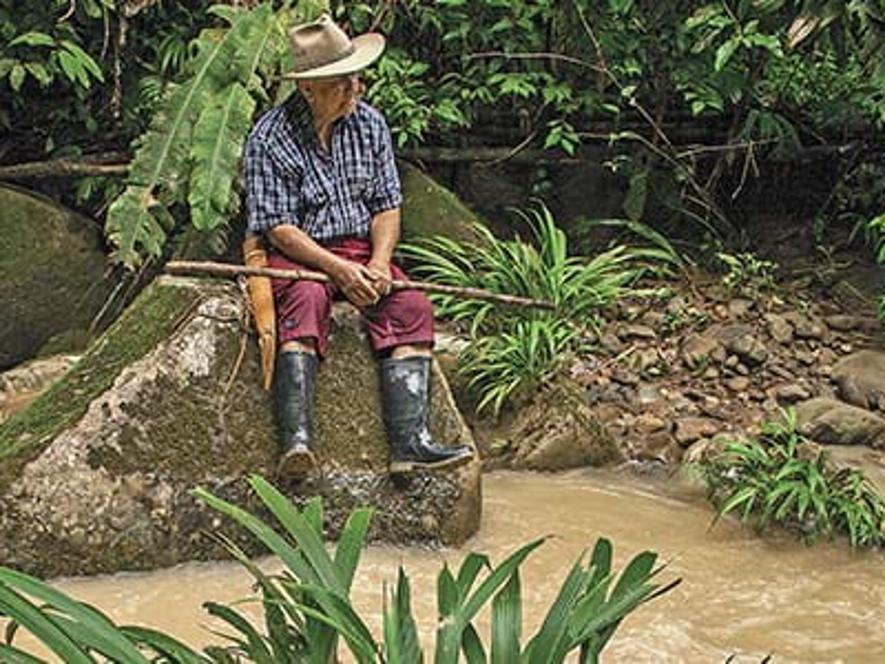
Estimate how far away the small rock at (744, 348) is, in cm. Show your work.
Edge pixels: (731, 339), (766, 360)
True size ≈ 19.5 cm
Size in pixels = √((766 − 731)² + (360 − 339)²) = 41 px
Focal length ≈ 1280 px
Depth = focal length × true size ÷ size in pixels = 1280 × 19.5 ÷ 41 = 608.8 cm
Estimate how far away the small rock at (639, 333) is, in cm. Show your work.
Edge pixels: (616, 332), (657, 334)
True size ≈ 19.6 cm
Size in pixels = √((657 − 616)² + (334 − 332)²) = 41 px
Depth = focal length × true size ÷ size in pixels = 1280 × 19.6 ÷ 41 = 611.9 cm
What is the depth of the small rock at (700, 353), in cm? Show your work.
Edge pixels: (679, 350), (720, 350)
True size ≈ 19.0 cm
Size in pixels = 720 − 679 = 41 px
Depth = focal length × true size ÷ size in pixels = 1280 × 19.0 ÷ 41 = 593.2 cm
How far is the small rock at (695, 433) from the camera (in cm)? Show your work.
Edge pixels: (675, 439), (715, 421)
True size ≈ 18.9 cm
Size in pixels = √((715 − 675)² + (439 − 421)²) = 44 px
Depth = focal length × true size ÷ size in pixels = 1280 × 18.9 ÷ 44 = 549.8 cm
